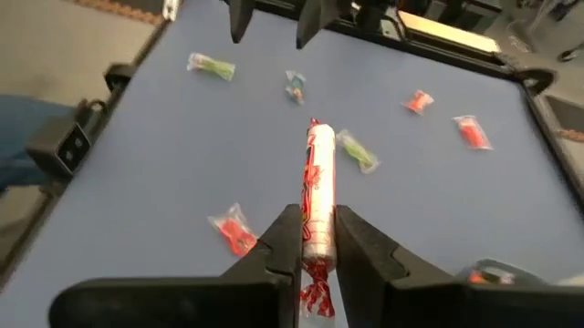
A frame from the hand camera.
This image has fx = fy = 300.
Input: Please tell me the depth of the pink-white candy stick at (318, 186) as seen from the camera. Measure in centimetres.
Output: around 10.9 centimetres
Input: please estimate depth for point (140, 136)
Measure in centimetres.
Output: around 36.5 centimetres
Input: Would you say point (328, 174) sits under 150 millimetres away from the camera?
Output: yes
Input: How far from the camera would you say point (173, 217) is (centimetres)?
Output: around 31.8 centimetres
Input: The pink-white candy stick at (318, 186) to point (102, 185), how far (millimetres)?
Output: around 303 millimetres
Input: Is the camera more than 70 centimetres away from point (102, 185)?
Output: no
